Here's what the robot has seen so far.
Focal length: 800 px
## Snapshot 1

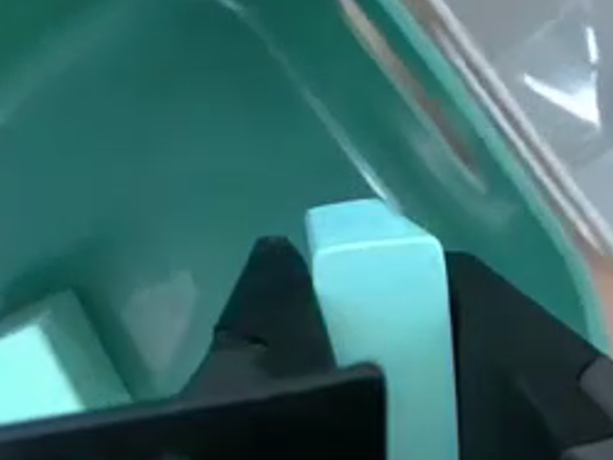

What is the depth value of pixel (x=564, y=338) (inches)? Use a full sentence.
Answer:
From the viewpoint of this photo, pixel (x=564, y=338) is 3.2 inches away.
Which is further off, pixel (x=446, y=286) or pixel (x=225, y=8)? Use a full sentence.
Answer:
Of pixel (x=446, y=286) and pixel (x=225, y=8), the one with the larger depth is pixel (x=225, y=8).
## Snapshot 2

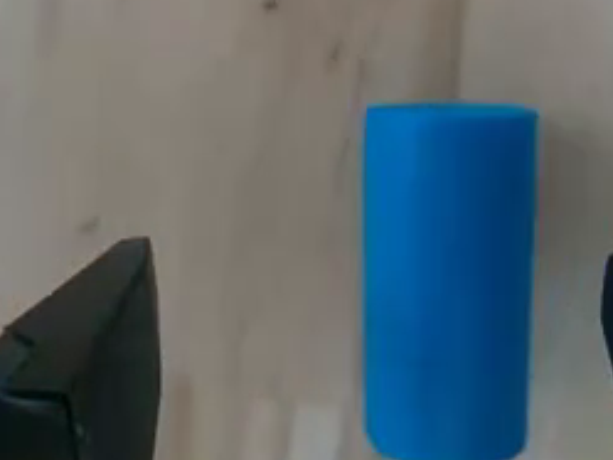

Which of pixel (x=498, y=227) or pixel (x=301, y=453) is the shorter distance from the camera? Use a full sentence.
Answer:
Out of pixel (x=498, y=227) and pixel (x=301, y=453), closest to the camera is pixel (x=498, y=227).
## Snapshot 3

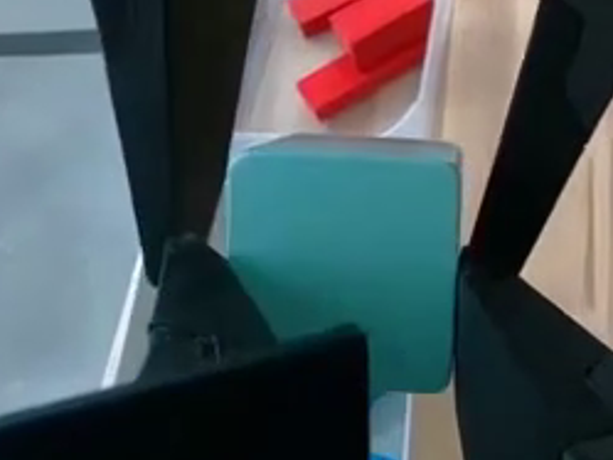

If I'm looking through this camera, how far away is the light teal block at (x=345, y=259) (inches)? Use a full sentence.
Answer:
The light teal block at (x=345, y=259) sits 4.2 inches from the camera.
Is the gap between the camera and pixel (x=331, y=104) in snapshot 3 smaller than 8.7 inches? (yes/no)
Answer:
no
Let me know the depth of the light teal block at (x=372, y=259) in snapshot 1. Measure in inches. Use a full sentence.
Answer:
The light teal block at (x=372, y=259) in snapshot 1 sits 3.5 inches from the camera.
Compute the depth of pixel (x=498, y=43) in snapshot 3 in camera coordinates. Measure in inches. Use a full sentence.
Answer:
Seen from the camera, pixel (x=498, y=43) in snapshot 3 lies at a depth of 20.2 inches.
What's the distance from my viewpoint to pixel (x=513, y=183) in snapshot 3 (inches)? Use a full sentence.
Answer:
The range from the camera to pixel (x=513, y=183) in snapshot 3 is 4.5 inches.
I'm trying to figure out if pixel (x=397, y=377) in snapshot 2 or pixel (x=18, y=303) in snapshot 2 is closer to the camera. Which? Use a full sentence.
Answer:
Of pixel (x=397, y=377) in snapshot 2 and pixel (x=18, y=303) in snapshot 2, the one in front from the camera's view is pixel (x=397, y=377) in snapshot 2.
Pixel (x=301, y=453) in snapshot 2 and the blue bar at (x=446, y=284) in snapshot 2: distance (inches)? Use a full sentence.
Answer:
The real-world distance between pixel (x=301, y=453) in snapshot 2 and the blue bar at (x=446, y=284) in snapshot 2 is approximately 2.7 inches.
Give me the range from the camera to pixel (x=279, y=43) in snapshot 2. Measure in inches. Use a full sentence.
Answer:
The camera sees pixel (x=279, y=43) in snapshot 2 at a depth of 6.2 inches.
